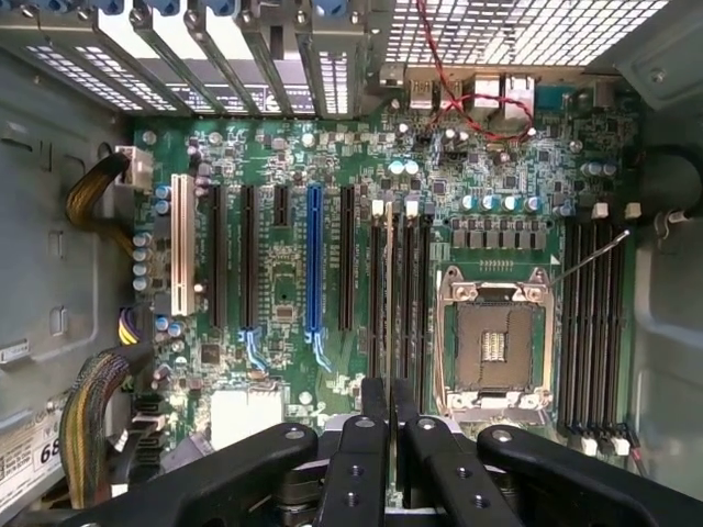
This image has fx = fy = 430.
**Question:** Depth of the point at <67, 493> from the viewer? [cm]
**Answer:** 21.8 centimeters

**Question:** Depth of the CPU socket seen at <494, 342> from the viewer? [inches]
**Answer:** 10.9 inches

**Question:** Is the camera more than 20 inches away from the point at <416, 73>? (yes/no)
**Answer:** No

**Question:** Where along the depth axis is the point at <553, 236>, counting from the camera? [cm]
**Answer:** 27.4 centimeters

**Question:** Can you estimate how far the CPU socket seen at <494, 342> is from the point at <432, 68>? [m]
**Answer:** 0.169 meters

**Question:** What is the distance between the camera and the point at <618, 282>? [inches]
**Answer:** 10.8 inches

